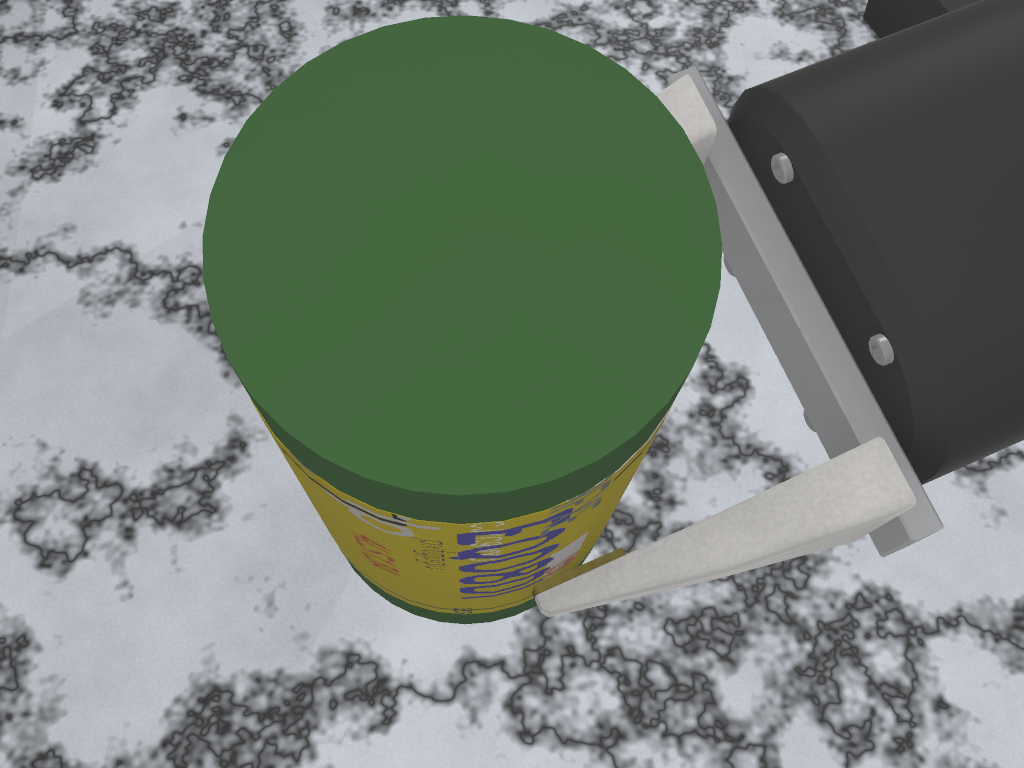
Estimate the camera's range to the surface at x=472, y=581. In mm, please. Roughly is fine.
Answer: 178 mm.
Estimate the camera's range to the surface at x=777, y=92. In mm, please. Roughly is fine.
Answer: 205 mm.
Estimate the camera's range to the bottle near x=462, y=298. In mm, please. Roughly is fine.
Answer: 128 mm.
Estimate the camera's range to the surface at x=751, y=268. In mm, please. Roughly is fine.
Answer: 218 mm.
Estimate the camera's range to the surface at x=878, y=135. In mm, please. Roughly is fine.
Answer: 198 mm.
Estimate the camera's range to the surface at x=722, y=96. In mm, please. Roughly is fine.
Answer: 517 mm.
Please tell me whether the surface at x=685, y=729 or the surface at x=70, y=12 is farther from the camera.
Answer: The surface at x=70, y=12.
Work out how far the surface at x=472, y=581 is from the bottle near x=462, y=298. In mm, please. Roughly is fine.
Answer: 62 mm.
